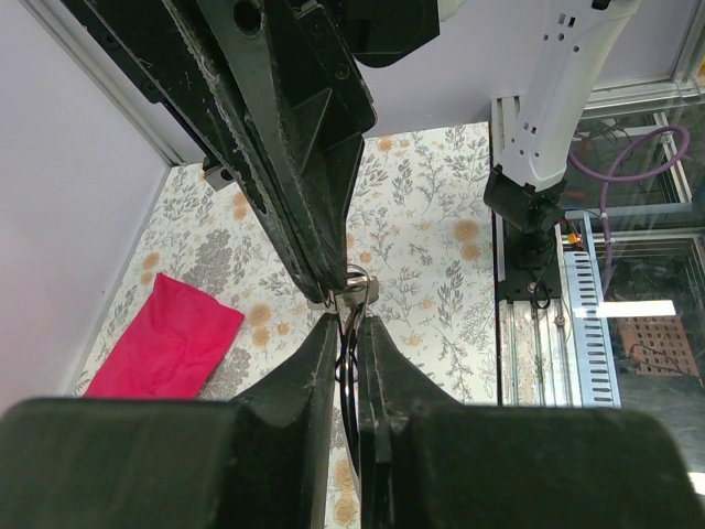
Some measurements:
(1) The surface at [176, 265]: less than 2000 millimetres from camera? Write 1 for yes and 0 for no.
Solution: 1
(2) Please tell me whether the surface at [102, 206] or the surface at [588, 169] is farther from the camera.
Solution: surface at [102, 206]
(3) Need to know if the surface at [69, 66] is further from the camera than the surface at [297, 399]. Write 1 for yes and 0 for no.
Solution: 1
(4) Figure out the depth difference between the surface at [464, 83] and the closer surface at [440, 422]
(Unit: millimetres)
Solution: 737
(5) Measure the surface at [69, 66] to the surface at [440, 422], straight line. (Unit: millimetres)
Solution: 1006
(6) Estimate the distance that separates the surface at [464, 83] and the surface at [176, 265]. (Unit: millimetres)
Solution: 634
